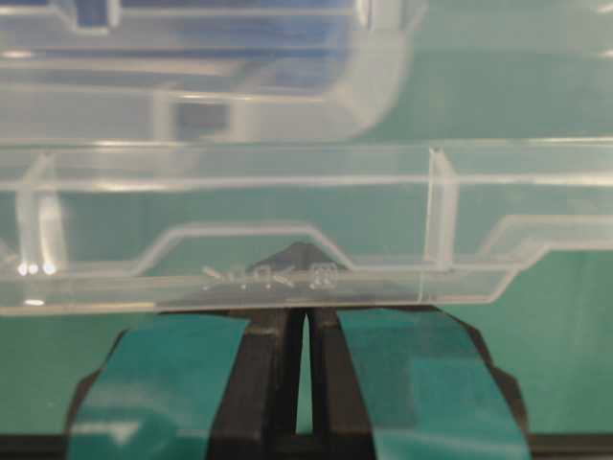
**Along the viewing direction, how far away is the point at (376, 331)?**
I'd estimate 8.8 centimetres.

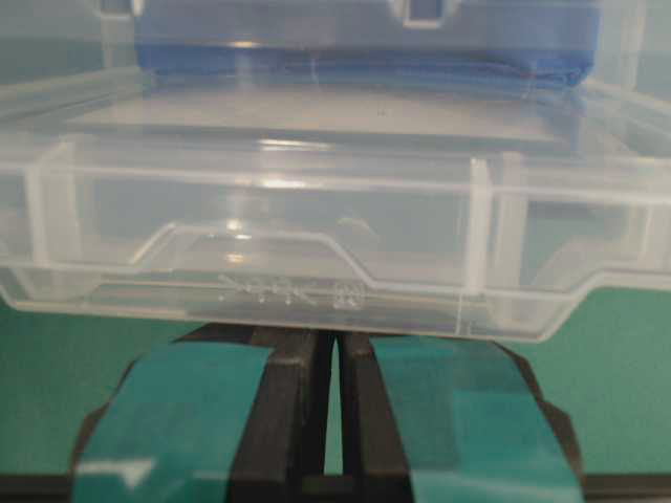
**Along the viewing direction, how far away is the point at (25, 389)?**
I'd estimate 30.7 centimetres.

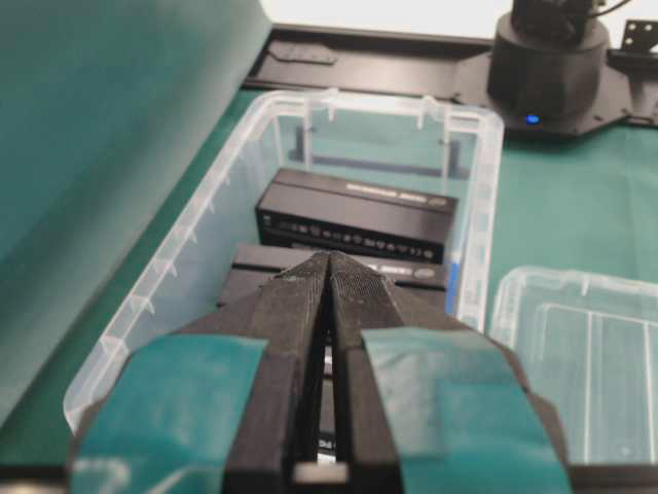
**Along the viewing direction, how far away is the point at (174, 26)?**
I'd estimate 70.0 centimetres.

